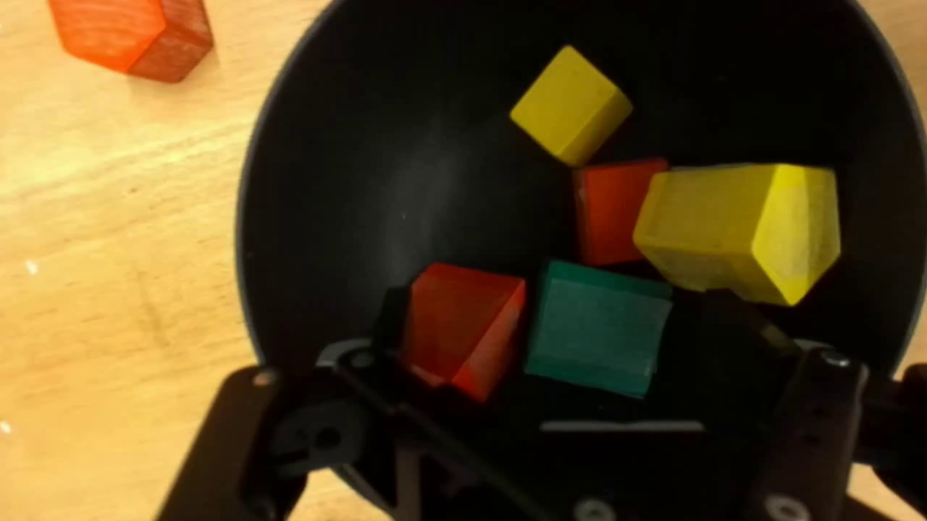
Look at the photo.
[request] Is the width of the green block at [600, 330] above 2.3 centimeters?
1. Yes 2. No
[reply] 1
[request] Kindly provide the distance between the smaller-looking yellow block at [568, 104] and the red block at [463, 325].
1. 1.7 centimeters 2. 3.6 centimeters 3. 7.7 centimeters 4. 16.5 centimeters
[reply] 3
[request] please estimate depth for the smaller-looking yellow block at [568, 104]
1. 32.1 centimeters 2. 62.0 centimeters 3. 16.7 centimeters 4. 8.6 centimeters
[reply] 3
